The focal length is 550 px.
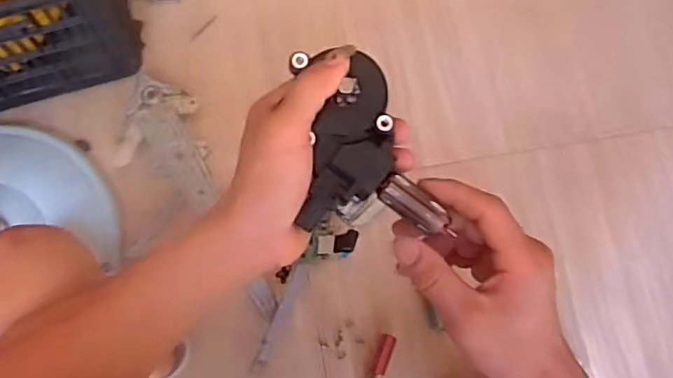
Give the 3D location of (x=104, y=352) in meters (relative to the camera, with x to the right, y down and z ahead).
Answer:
(-0.143, 0.100, 0.325)

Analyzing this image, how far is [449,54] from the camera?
3.146ft

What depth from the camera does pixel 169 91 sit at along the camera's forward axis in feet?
2.82

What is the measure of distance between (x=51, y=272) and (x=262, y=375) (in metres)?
0.49

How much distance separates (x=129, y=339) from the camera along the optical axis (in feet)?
1.07

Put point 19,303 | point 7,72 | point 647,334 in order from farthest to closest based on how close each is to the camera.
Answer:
1. point 647,334
2. point 7,72
3. point 19,303

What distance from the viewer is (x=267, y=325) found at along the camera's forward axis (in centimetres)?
82.8

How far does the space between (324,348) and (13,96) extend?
0.63 metres

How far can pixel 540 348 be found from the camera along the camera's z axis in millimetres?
348

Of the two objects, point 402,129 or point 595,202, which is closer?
point 402,129

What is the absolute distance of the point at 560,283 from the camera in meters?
0.89

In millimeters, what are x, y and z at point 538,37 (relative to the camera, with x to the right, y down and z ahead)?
(339, -259, 998)

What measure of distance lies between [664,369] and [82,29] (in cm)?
98.4

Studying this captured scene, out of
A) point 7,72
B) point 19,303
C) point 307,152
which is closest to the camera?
point 307,152

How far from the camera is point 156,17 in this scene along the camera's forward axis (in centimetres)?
91.3

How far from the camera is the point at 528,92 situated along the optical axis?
96.5 cm

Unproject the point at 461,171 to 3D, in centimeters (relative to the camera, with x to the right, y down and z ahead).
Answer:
(19.2, -2.8, 90.3)

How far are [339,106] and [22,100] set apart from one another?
736 mm

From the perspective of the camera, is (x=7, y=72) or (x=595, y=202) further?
(x=595, y=202)

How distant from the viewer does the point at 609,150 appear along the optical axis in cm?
95.9

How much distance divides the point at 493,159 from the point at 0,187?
0.78 m

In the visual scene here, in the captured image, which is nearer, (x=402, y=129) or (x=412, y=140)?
(x=402, y=129)

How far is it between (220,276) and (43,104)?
715 millimetres
